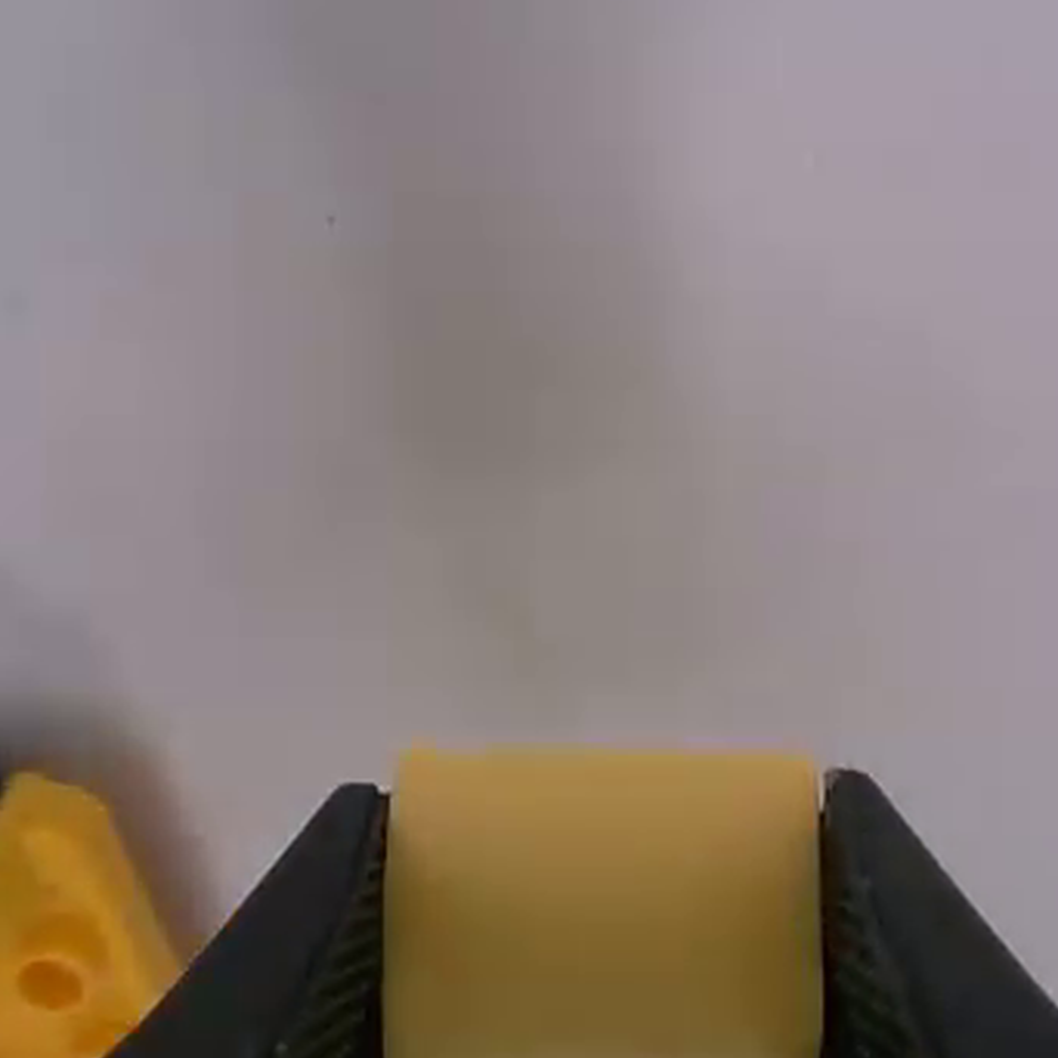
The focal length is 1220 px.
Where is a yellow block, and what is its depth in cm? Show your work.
Location: (601, 917)
Edge pixels: (388, 940), (818, 940)
Apparent span = 818 - 388 = 430 px
Real span ~ 3.0 cm
Distance from the camera = focal length * real span / apparent span = 1220 * 3.0 / 430 = 8.5 cm
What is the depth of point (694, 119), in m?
0.142
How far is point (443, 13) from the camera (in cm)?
13.5
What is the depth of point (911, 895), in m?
0.072
